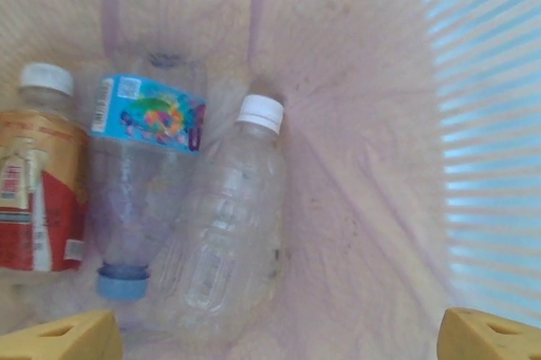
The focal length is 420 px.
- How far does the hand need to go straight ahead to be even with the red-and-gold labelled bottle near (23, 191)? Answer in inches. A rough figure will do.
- 5 in
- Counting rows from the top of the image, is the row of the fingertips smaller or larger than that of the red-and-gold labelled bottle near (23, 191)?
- larger
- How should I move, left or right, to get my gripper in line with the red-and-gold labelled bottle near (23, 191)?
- left
